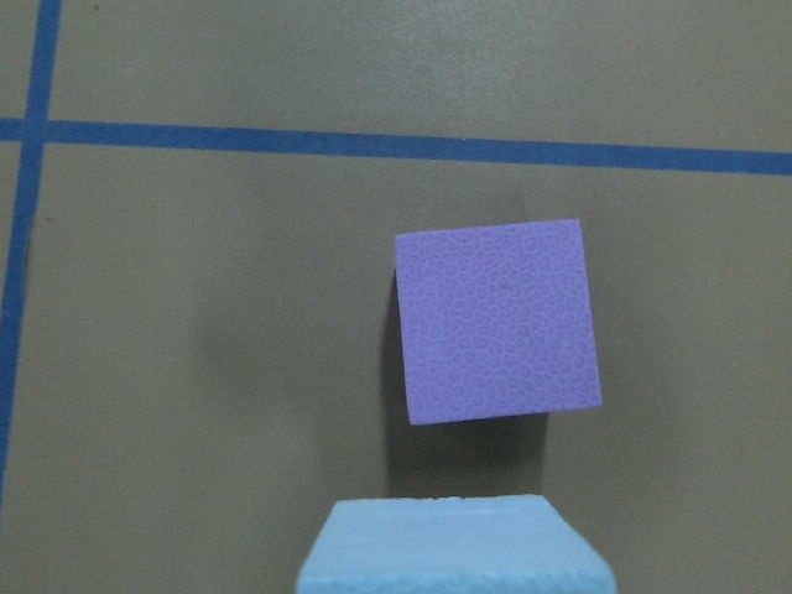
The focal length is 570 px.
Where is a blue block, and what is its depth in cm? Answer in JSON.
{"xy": [488, 545], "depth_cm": 11.9}
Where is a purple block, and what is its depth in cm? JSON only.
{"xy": [493, 297], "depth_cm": 18.3}
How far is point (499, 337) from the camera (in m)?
0.182
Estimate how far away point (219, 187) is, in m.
0.247
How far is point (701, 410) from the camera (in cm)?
24.1
